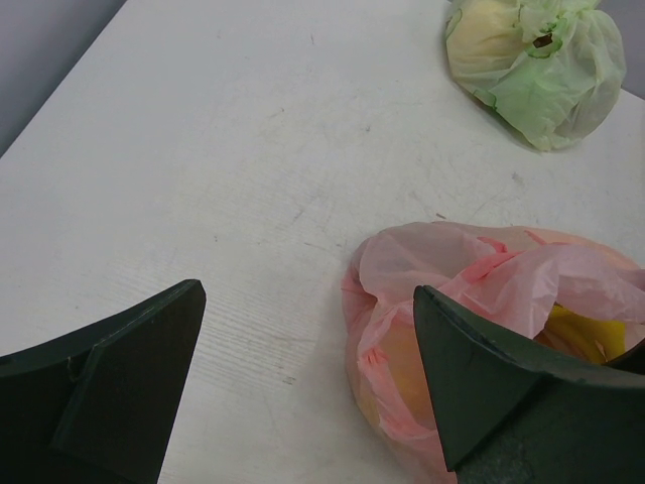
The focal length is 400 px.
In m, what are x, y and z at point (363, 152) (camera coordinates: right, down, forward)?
(0.046, -0.100, 0.421)

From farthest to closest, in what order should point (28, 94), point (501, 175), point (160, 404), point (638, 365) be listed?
point (501, 175) > point (28, 94) > point (638, 365) > point (160, 404)

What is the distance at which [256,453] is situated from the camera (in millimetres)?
296

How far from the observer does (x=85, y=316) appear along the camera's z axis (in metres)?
0.297

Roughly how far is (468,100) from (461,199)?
5.75 inches

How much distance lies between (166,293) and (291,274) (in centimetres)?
22.7

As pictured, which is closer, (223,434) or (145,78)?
(223,434)

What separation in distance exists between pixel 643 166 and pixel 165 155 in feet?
2.031

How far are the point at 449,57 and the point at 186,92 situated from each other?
0.319 m

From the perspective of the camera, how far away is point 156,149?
1.178 ft

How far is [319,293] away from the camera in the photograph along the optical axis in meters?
0.353

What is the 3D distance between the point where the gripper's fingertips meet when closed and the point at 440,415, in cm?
6.2

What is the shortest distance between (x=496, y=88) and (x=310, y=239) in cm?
29.6

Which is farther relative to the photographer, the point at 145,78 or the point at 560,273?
the point at 145,78

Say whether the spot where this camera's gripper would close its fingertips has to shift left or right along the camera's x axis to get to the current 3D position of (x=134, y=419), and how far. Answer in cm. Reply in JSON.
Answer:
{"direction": "left", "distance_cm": 4.1}

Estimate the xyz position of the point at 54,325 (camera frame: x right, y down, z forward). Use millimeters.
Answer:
(-196, 58, 290)

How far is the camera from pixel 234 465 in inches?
11.39

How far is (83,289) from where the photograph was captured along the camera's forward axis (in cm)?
30.3

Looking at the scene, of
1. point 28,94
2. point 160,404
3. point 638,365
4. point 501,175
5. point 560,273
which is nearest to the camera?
point 160,404

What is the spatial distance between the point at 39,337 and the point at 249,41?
1.145ft

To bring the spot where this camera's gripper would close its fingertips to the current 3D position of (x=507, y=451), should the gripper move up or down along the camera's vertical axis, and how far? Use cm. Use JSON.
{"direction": "down", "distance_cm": 2.2}

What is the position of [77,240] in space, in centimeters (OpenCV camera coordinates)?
(-19.5, -0.5, 31.4)

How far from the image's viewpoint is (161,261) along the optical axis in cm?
32.6

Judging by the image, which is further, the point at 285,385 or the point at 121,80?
the point at 121,80

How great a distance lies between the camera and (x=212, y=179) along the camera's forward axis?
1.191 ft

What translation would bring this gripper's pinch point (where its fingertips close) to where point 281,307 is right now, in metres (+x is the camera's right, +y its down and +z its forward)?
(-0.028, 0.035, 0.191)

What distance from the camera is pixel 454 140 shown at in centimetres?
46.3
